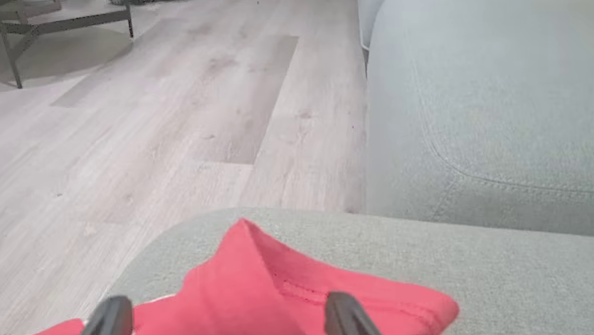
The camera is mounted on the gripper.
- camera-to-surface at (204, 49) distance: 214.3 cm
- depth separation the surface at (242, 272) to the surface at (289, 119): 141.2 cm
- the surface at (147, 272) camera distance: 32.2 cm
